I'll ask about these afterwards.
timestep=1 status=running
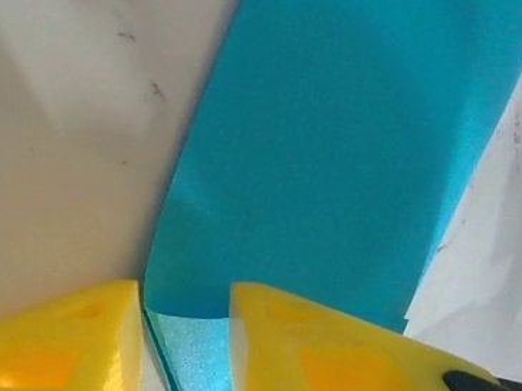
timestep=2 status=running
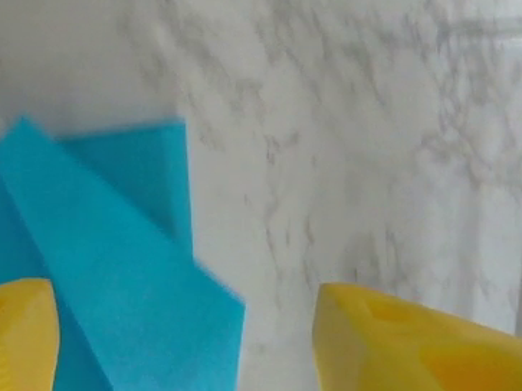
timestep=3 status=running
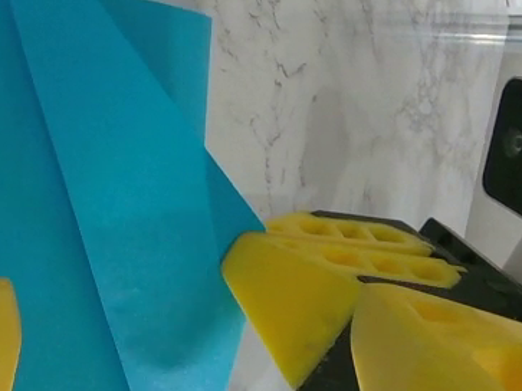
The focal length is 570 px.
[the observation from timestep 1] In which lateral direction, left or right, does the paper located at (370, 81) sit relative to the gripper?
right
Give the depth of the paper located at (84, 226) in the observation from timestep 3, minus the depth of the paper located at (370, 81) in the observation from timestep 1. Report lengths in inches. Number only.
1.3
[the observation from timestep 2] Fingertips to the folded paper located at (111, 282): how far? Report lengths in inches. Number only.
3.0
